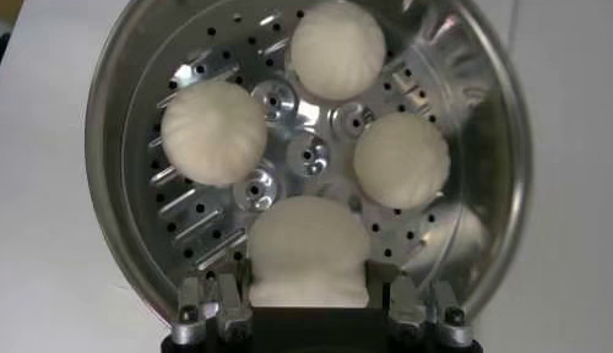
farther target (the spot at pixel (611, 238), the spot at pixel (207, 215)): the spot at pixel (611, 238)
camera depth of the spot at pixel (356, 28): 0.30 m
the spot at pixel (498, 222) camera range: 0.29 m
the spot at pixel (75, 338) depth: 0.39 m
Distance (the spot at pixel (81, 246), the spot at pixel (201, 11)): 0.27 m
